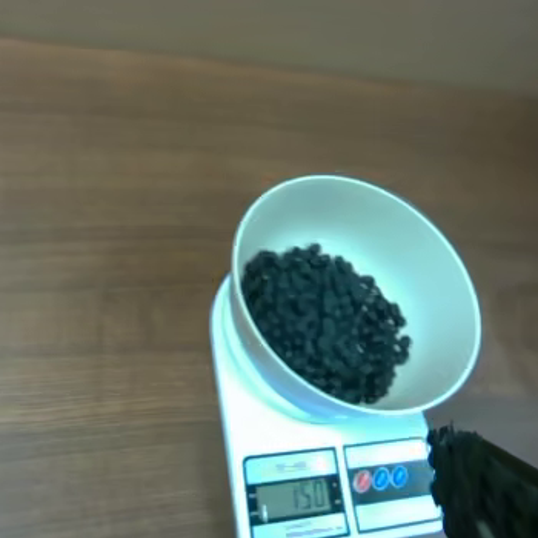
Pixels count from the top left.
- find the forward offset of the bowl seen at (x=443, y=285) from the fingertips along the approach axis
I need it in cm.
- 24.2 centimetres
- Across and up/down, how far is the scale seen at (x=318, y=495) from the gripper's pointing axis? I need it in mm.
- 69 millimetres right / 199 millimetres down
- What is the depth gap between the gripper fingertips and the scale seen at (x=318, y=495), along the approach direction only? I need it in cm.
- 15.9 centimetres
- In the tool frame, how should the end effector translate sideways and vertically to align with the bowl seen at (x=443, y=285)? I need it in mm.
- 161 millimetres right / 86 millimetres down
